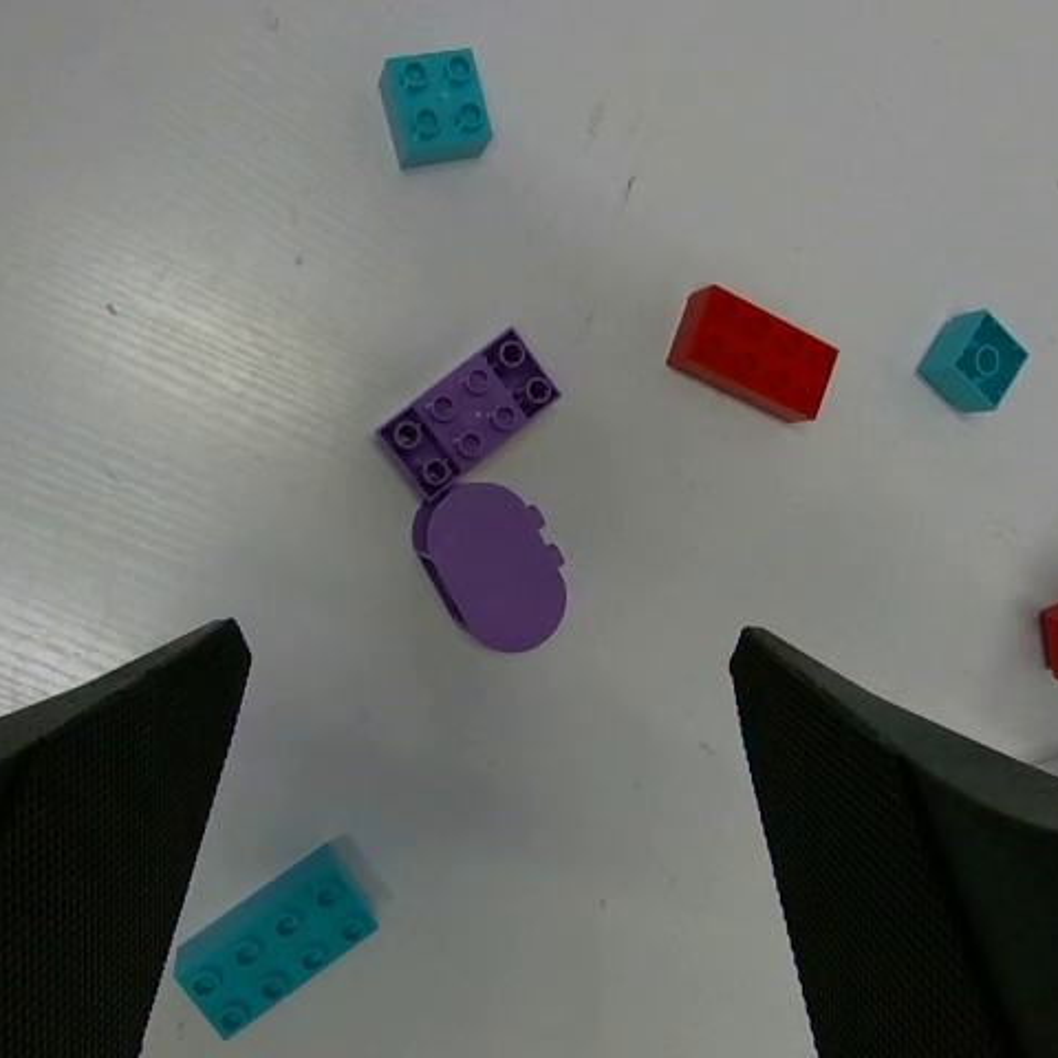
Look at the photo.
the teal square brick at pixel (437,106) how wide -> ~0.034 meters
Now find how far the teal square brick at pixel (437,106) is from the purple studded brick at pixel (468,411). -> ~0.105 meters
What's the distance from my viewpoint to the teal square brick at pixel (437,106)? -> ~0.296 meters
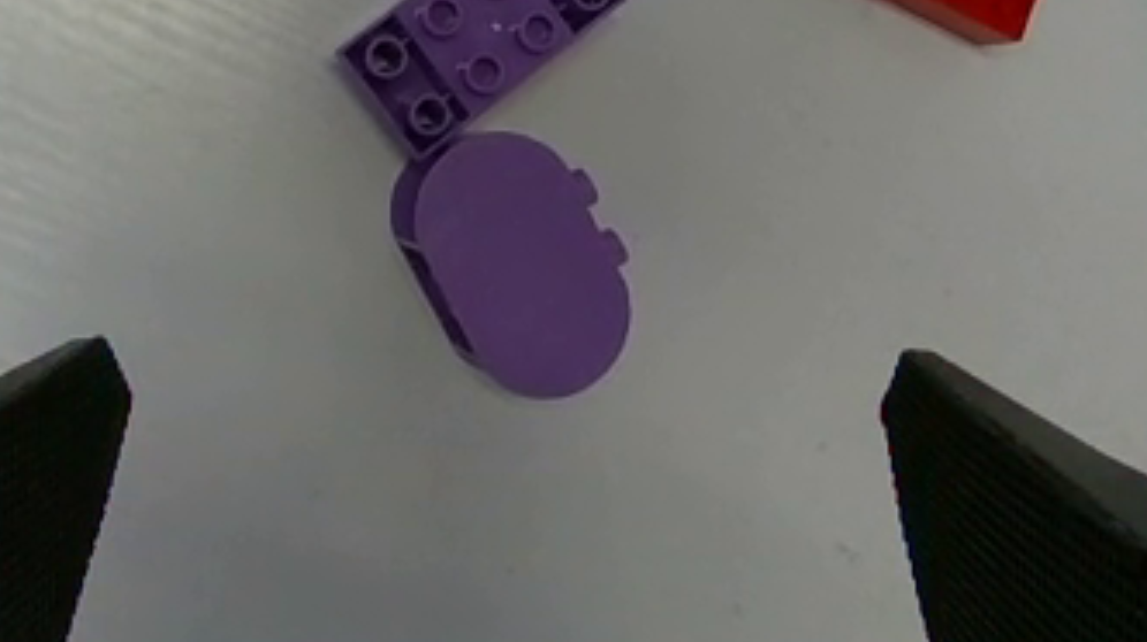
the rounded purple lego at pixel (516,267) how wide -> ~0.041 meters
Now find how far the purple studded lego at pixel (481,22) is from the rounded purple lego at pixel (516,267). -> ~0.056 meters
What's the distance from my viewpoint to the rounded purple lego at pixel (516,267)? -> ~0.301 meters
